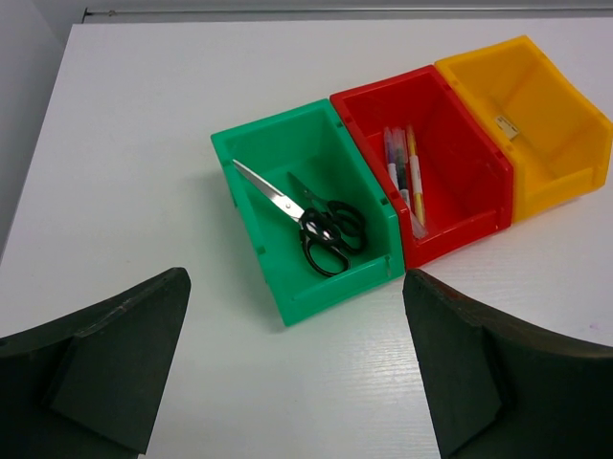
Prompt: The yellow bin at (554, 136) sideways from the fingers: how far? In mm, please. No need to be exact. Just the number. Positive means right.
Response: 264

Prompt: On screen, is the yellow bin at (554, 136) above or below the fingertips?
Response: above

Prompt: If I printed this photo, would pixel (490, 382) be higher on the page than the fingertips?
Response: no

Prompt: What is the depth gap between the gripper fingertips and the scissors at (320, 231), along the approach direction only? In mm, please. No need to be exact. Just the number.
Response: 140

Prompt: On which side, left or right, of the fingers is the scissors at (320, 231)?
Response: right

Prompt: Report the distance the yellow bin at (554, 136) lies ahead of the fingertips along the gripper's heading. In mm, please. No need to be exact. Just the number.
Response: 246

